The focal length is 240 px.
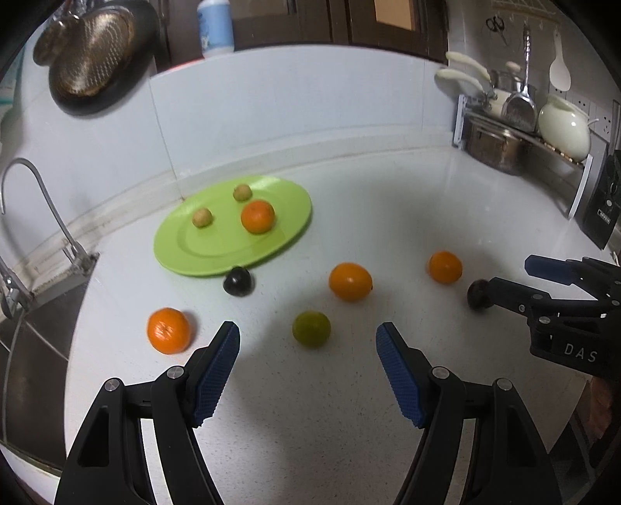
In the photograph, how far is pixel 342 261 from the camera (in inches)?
9.59

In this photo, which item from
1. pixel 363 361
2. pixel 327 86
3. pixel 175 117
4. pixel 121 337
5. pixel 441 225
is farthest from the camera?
pixel 327 86

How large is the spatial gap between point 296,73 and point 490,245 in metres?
0.417

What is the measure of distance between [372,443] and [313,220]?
254 mm

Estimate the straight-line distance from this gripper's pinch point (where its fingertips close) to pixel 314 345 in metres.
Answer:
0.049

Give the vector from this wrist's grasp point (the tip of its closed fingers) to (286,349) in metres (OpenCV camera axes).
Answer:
(-0.017, 0.033, 0.048)

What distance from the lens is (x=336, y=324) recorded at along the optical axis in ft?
0.627

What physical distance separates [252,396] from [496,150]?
0.678 m

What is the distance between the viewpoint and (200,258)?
24.9 centimetres

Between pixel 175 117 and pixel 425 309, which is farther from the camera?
pixel 175 117

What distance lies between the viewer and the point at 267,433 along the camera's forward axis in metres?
0.131

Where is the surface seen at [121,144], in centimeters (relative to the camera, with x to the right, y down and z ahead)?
(-32.7, -21.0, 28.3)

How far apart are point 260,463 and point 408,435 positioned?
3.96 inches

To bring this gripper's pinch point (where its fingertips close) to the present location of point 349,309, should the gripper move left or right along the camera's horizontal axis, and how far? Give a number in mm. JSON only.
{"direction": "right", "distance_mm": 36}

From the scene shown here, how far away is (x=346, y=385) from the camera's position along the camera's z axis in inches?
6.02

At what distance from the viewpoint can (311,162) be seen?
0.446m

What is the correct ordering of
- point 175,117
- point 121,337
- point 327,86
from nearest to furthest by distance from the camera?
point 121,337
point 175,117
point 327,86

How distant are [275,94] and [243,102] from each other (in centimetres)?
5.9

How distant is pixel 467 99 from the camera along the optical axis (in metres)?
0.419

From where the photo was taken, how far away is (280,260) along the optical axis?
0.828ft

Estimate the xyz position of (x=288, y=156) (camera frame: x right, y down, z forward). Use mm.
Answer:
(-37, -204, 423)

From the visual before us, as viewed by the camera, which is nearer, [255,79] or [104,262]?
[104,262]

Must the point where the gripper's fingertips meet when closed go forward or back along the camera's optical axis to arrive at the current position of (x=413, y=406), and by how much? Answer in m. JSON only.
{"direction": "back", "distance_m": 0.067}

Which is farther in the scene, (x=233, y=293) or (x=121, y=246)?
(x=121, y=246)

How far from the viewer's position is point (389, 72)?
0.370 metres

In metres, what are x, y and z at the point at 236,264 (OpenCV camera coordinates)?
(-0.070, 0.001, 0.227)

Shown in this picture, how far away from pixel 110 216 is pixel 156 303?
0.285 metres
